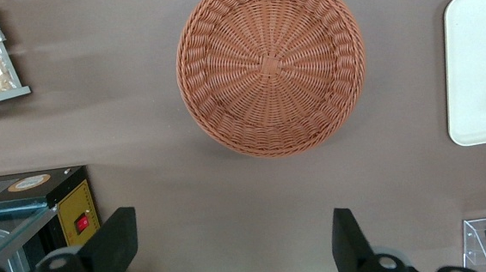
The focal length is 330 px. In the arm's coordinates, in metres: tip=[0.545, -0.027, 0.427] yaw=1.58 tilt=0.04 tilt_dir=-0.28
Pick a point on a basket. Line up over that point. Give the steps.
Basket: at (272, 50)
Going straight down, the gripper lands at: (256, 87)
Gap right in the image: about 0.028 m
Gap up in the image: about 0.062 m
Image right, in the arm's axes = (cos(yaw), sin(yaw)) = (cos(1.58), sin(1.58)) = (-0.009, 1.000)
Image up, in the arm's axes = (-sin(yaw), cos(yaw)) = (-1.000, -0.009)
Move = gap right * image right + gap up * image up = 0.028 * (-0.009, 1.000) + 0.062 * (-1.000, -0.009) = (-0.062, 0.027) m
New position = tip + move = (0.545, -0.027) + (-0.062, 0.027) = (0.483, 0.000) m
Distance to move = sqrt((-0.062)^2 + 0.027^2) = 0.068 m
Lined up to begin with (within 0.02 m)? 0.068 >= 0.02, so no
